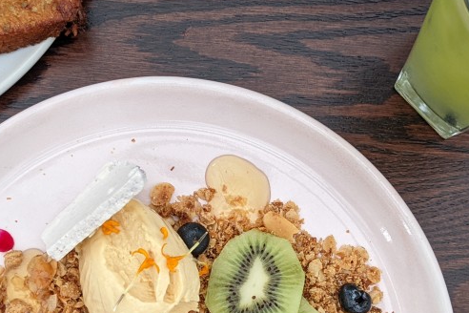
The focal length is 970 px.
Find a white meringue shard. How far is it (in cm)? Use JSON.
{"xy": [92, 207], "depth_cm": 41.2}
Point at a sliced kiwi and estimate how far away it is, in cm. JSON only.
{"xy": [255, 286], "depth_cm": 42.5}
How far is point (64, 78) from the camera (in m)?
0.440
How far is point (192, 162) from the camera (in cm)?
44.0
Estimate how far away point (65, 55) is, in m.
0.439
